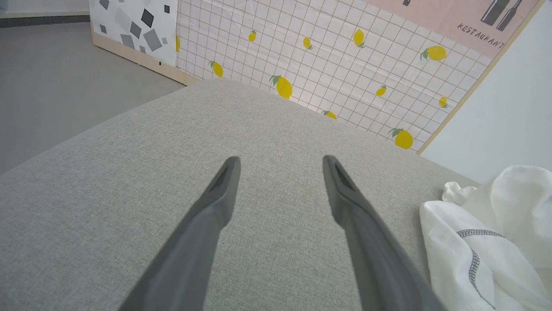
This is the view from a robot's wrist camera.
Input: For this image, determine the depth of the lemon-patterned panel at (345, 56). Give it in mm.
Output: approximately 839 mm
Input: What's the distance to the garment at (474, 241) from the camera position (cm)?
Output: approximately 20.5 cm
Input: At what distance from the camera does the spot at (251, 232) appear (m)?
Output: approximately 0.195 m
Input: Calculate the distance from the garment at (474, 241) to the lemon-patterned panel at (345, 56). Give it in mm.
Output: approximately 786 mm
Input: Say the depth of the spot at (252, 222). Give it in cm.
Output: approximately 20.4 cm
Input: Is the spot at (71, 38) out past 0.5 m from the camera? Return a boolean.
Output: true
